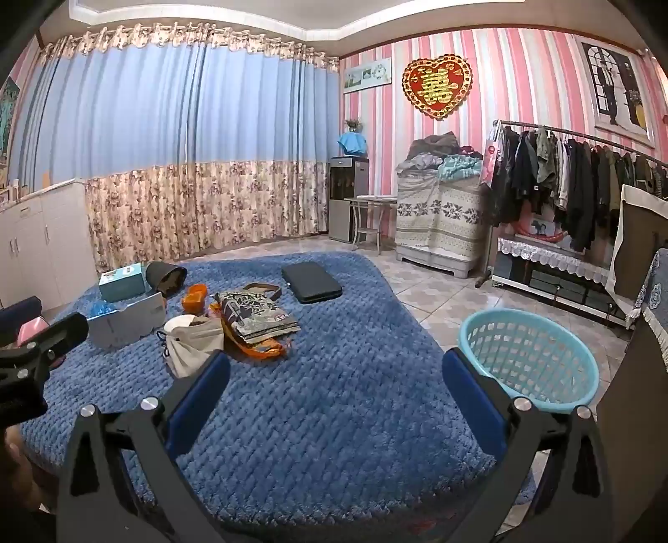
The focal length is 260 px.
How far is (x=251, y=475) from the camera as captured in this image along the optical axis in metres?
0.149

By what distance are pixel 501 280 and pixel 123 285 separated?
2.216 m

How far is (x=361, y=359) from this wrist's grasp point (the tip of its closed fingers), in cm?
17.7

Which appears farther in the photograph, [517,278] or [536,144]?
[517,278]

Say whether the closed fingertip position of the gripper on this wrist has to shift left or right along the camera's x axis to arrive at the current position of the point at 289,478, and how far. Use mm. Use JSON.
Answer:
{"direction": "left", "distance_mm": 37}

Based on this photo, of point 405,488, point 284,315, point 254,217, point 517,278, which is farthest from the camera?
point 254,217

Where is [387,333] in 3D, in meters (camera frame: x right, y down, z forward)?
(0.073, 0.082, 0.351)

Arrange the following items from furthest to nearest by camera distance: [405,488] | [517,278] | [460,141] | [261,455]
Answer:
[460,141], [517,278], [261,455], [405,488]

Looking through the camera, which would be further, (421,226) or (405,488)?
(421,226)

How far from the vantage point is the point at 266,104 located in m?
2.306

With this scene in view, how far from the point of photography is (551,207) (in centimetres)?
151.9

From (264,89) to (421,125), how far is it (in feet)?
5.746

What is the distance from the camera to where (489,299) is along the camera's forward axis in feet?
5.182

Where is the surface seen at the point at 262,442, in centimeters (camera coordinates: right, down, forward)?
(-6.3, 14.5, 18.2)

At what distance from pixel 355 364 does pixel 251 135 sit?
2735 mm

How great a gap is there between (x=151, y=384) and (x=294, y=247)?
2.539 metres

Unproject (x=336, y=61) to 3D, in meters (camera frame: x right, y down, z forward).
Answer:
(0.013, -2.933, 2.638)

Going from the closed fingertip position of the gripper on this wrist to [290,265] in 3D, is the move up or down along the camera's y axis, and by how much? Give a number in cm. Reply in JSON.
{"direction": "up", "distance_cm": 5.5}

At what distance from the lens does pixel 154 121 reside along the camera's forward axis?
5.274 feet

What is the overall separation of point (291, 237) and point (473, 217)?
81.32 inches

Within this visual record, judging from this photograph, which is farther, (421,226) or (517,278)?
(421,226)

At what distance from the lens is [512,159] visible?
4.486 feet

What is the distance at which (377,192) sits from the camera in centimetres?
289.8

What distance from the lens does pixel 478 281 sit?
1.814 metres

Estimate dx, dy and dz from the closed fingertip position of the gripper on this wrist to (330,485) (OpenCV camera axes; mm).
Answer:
(-5, 126, 19)

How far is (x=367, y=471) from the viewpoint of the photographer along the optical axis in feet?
0.524

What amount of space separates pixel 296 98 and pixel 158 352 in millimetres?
3109
